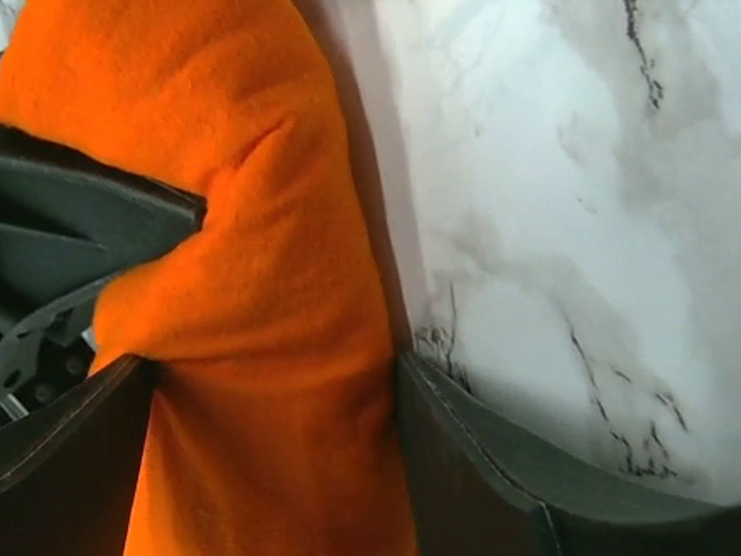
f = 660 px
Q: How far does the camera sit from the orange fabric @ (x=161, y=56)? In cm, please. Just the number.
A: 13.0
Q: Does aligning the hand with the orange fabric involve moving right?
A: no
